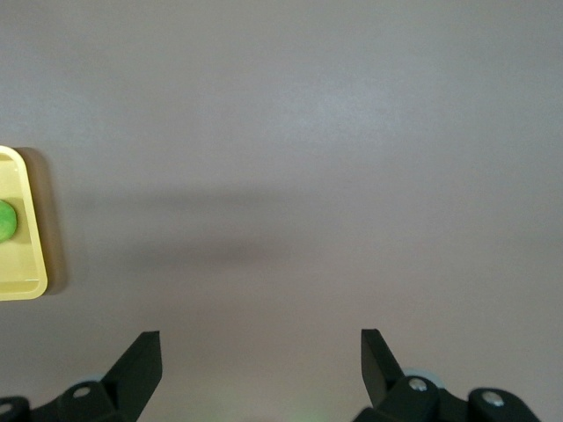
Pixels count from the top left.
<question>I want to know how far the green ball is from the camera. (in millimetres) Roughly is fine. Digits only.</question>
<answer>553</answer>
